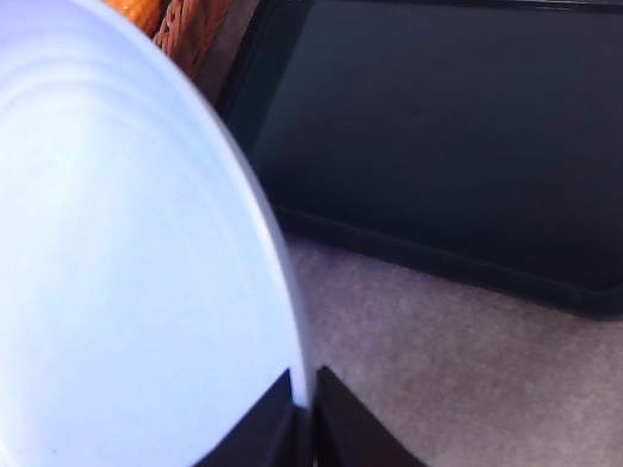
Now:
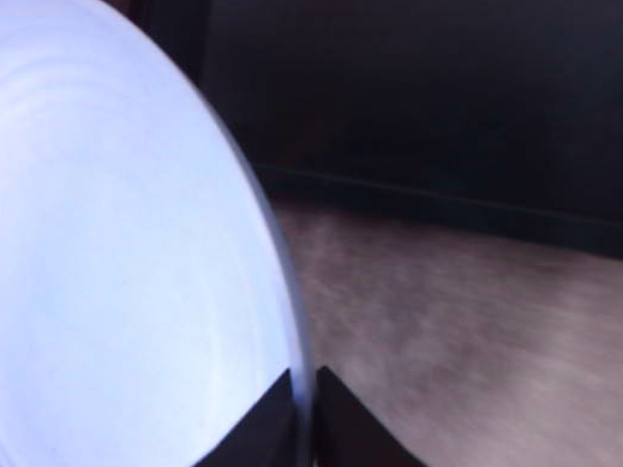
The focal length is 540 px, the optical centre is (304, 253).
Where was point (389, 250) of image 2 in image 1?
[400, 287]
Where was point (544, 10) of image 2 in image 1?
[525, 147]
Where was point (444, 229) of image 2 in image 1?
[442, 278]
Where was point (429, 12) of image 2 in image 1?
[448, 135]
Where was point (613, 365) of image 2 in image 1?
[550, 380]
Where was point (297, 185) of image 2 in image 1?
[335, 233]
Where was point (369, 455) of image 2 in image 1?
on the gripper
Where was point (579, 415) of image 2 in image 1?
[524, 414]
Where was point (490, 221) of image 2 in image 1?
[476, 275]
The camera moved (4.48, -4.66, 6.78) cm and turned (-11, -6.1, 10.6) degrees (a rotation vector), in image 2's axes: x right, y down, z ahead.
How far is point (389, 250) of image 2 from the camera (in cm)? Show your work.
In image 1: (400, 287)
Lens distortion: small
Corrected for the turn = (400, 287) rotated by (11, 6.1, -10.6) degrees = (457, 158)
Shift in y = 158 - 250 = -92 px
Pixels from centre = 158 - 253 = -95 px
Depth = (focal length · move down - pixels from centre · move ahead) / shift = (540 · (-4.66) - (-95) · 6.78) / (-92) = (-2516.4 - (-644.1)) / (-92) = -1872.3 / (-92) = 20.4 cm
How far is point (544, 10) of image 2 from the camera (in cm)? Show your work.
In image 1: (525, 147)
Lens distortion: small
Corrected for the turn = (525, 147) rotated by (11, 6.1, -10.6) degrees = (577, -25)
Shift in y = -25 - 10 = -35 px
Pixels from centre = -25 - 253 = -278 px
Depth = (focal length · move down - pixels from centre · move ahead) / shift = (540 · (-4.66) - (-278) · 6.78) / (-35) = (-2516.4 - (-1884.84)) / (-35) = -631.56 / (-35) = 18.0 cm
